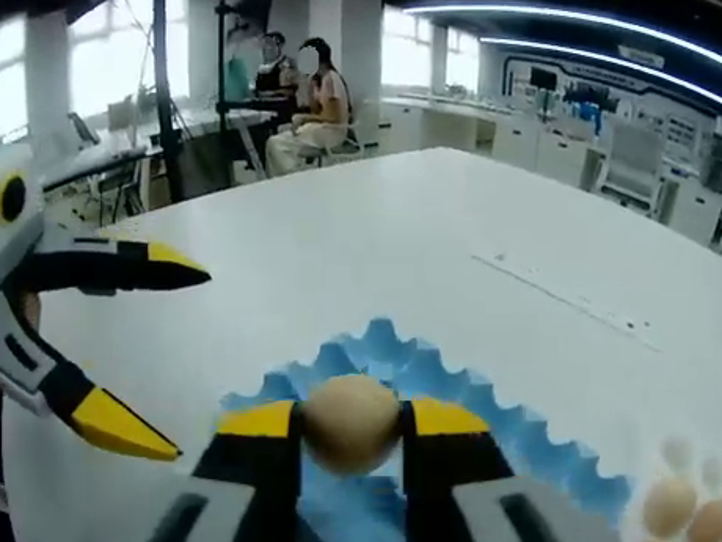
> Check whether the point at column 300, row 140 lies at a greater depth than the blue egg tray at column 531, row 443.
Yes.
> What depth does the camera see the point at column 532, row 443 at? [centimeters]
Around 16.9 centimeters.
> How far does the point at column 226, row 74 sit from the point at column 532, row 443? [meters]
Around 1.879 meters.
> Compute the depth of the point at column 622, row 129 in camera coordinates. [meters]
Around 1.532 meters.
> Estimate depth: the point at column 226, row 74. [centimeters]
Around 141.4 centimeters.
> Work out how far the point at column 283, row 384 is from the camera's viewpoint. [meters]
Around 0.205 meters.
